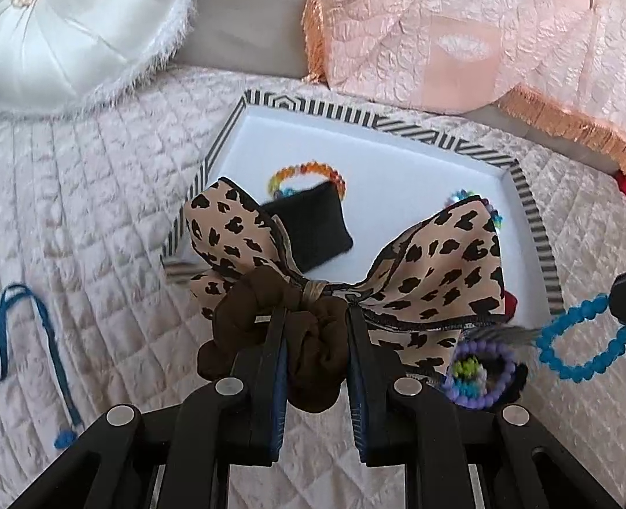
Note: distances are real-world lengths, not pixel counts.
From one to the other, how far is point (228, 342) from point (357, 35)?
43.5 cm

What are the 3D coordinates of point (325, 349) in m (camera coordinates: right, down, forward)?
(0.004, 0.030, 0.110)

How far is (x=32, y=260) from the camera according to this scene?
0.233 meters

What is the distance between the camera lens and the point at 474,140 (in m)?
0.451

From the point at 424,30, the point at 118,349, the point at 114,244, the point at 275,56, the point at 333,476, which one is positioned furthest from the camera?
the point at 275,56

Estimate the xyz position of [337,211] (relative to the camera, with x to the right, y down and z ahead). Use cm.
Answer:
(1.8, -3.3, 27.4)

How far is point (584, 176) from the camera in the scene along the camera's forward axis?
0.467 metres

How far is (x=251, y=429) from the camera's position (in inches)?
2.79

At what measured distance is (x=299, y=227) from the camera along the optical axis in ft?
0.854

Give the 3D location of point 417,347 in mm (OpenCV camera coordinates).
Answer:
(40, 36, 130)

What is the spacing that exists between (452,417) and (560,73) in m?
0.537

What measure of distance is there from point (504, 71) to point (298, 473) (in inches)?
20.00

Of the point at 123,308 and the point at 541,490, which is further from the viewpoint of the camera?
the point at 123,308

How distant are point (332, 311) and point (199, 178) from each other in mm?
204

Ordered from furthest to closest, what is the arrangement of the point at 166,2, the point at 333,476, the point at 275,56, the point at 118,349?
the point at 275,56, the point at 166,2, the point at 118,349, the point at 333,476

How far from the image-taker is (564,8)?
1.024 ft

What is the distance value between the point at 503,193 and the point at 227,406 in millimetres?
407

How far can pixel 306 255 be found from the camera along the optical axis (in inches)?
10.54

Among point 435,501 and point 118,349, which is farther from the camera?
point 118,349

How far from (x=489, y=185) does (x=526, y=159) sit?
13.4 cm

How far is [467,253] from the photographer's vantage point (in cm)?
12.2

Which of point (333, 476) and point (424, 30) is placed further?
point (424, 30)

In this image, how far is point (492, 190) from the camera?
38.0 cm
